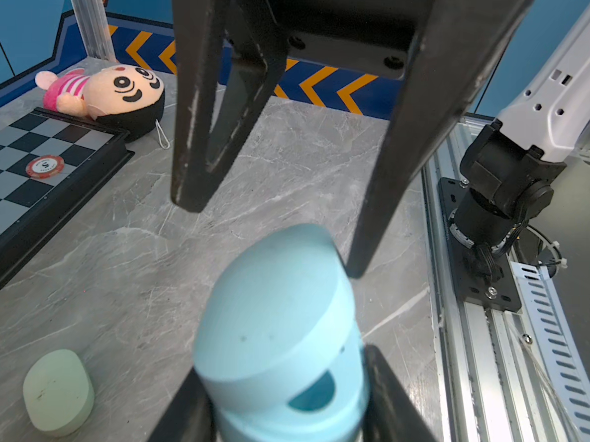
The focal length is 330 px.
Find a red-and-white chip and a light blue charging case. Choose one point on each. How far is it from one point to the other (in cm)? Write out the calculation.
Red-and-white chip: pixel (44, 166), depth ≈ 41.2 cm
Light blue charging case: pixel (279, 370), depth ≈ 6.6 cm
Offset across the image ≈ 30.3 cm
Depth offset = 41.2 - 6.6 = 34.6 cm
Total distance = sqrt(offset across the image^2 + depth offset^2) = sqrt(30.3^2 + 34.6^2) = 46.0 cm
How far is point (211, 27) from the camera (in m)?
0.092
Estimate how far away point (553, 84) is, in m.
0.315
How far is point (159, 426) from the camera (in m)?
0.066
